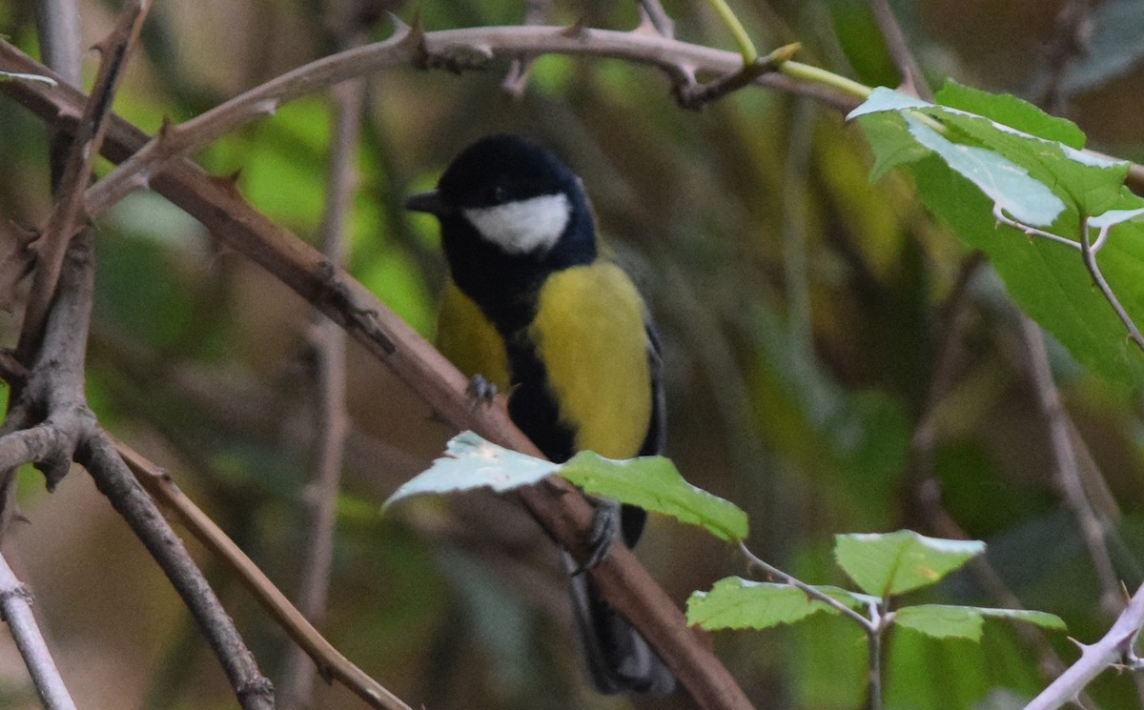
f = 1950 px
**What depth would a depth sensor at the camera report for the great tit @ (553,345)?
a) 0.905 meters b) 0.417 meters c) 0.192 meters d) 1.965 meters**
b

**Okay, the spot at pixel (18,282) versus the spot at pixel (1085,594): which one's closer to the camera?
a) the spot at pixel (1085,594) b) the spot at pixel (18,282)**
b

**I want the one farther from the camera, the spot at pixel (1050,574) or the spot at pixel (266,240).
a) the spot at pixel (1050,574) b) the spot at pixel (266,240)**
a

**What is the direct line distance between the spot at pixel (1050,574) and the great tit @ (553,345)?
a) 0.162 meters b) 0.114 meters**
b

**how far is it the spot at pixel (18,282) to the spot at pixel (266,240)
a) 0.068 meters b) 0.042 meters**
b

